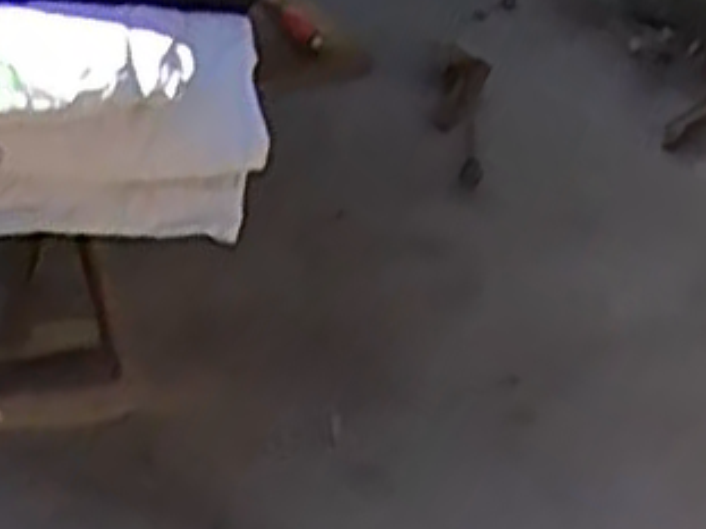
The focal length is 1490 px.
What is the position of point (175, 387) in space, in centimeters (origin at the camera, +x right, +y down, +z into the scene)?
(-15.3, 10.6, 128.4)

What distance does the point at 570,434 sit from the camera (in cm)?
129.1

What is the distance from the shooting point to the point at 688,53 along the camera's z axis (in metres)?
1.705

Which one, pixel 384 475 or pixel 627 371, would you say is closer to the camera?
pixel 384 475

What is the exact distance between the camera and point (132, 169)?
1012 millimetres

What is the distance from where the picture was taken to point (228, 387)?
1316 mm

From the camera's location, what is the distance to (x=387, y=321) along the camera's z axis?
1459mm

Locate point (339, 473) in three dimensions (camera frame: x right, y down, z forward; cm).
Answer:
(-1.1, 17.3, 124.0)

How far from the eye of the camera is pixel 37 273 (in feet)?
4.076

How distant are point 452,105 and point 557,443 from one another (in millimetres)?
490

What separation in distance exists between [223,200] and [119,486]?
0.278 metres

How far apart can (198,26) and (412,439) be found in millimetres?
438

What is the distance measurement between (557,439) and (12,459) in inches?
17.95

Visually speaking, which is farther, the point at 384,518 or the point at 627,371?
the point at 627,371

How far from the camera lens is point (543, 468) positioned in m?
1.256

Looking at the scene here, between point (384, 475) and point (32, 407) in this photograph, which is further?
point (384, 475)

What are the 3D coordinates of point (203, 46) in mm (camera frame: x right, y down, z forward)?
(-104, -152, 1033)

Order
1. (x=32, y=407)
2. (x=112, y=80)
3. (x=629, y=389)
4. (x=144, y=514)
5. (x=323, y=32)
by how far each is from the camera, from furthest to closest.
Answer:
(x=323, y=32)
(x=629, y=389)
(x=144, y=514)
(x=32, y=407)
(x=112, y=80)

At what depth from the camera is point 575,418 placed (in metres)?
1.298

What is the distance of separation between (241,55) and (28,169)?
0.170 meters

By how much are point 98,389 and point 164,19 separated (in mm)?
269

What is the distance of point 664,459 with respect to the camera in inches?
50.49

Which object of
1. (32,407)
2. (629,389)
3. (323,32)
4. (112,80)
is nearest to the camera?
(112,80)
